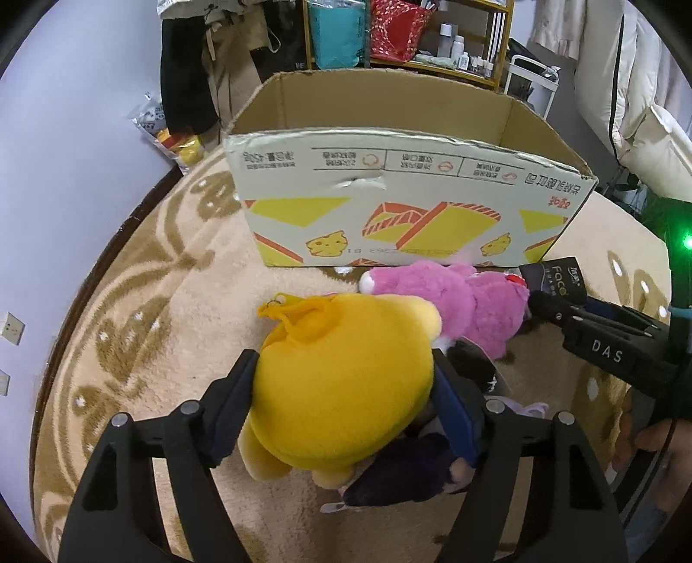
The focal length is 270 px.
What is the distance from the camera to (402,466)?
87 mm

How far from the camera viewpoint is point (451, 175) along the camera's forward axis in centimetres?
12.6

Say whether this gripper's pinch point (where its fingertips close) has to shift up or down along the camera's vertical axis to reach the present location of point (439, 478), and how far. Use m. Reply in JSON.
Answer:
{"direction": "down", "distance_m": 0.043}

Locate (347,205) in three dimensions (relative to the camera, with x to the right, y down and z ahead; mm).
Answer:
(3, -44, 147)

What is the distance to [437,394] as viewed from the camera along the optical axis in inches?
3.55

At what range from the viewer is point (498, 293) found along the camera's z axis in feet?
0.485

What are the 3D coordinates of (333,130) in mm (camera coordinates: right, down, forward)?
(-4, -69, 107)

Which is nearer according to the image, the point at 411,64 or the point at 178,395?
the point at 178,395

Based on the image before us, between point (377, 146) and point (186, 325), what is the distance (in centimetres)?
18.3

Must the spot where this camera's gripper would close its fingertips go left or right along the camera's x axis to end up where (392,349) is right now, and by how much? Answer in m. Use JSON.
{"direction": "right", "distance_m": 0.018}

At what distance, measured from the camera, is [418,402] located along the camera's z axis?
8.9 centimetres

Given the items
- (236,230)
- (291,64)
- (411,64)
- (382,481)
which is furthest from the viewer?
(291,64)

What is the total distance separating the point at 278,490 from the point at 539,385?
0.198 meters

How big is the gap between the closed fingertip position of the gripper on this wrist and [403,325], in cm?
4.2

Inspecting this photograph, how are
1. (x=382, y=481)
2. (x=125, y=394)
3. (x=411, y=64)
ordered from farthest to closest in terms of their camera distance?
(x=411, y=64)
(x=125, y=394)
(x=382, y=481)

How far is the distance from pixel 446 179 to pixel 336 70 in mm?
156

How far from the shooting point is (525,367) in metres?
0.162

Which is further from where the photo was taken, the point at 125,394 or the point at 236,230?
the point at 236,230

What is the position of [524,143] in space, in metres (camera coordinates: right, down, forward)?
(0.179, -0.137, 0.191)

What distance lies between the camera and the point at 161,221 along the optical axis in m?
0.265

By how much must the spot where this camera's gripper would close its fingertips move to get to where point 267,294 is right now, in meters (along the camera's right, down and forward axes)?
(-0.056, -0.026, 0.064)

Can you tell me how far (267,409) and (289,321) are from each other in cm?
3.6

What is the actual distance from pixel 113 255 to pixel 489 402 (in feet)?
3.856

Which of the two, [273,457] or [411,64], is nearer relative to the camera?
[273,457]

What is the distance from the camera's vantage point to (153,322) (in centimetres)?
19.4

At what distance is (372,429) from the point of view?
83 mm

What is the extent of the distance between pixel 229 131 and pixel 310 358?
11.6cm
